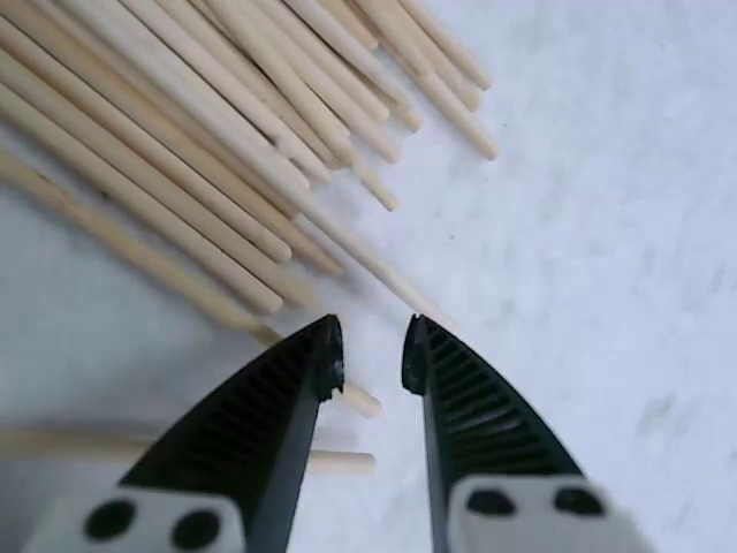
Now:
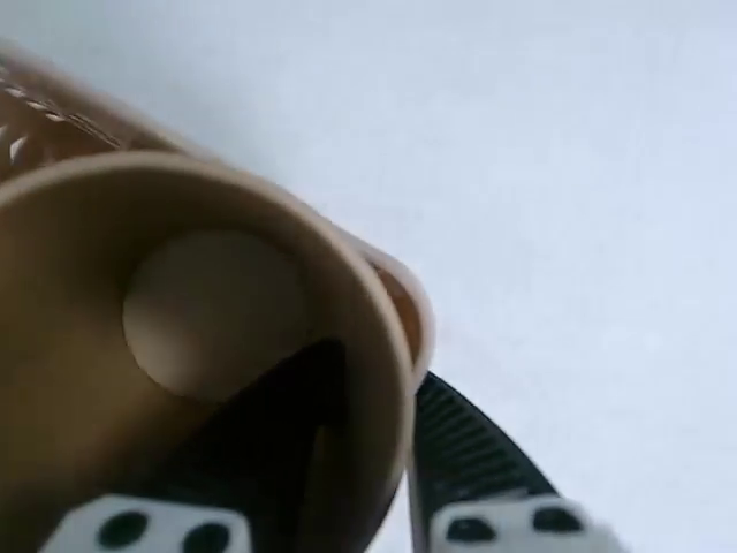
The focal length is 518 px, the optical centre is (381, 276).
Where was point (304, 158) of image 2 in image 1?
out of view
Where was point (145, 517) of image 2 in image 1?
on the gripper
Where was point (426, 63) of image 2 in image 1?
out of view
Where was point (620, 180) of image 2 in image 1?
out of view
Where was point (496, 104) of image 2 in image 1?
out of view
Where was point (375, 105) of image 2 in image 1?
out of view
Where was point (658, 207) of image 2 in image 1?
out of view
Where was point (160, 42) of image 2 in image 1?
out of view
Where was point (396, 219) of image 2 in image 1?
out of view
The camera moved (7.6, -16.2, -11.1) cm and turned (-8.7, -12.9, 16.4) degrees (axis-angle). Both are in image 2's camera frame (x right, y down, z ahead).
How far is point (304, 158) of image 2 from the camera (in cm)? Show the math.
Match in image 1: out of view, so can't triangulate
Depth: about 23.8 cm
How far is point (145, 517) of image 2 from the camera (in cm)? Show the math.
Match in image 1: it moves with the camera, so can't triangulate
Depth: about 7.3 cm
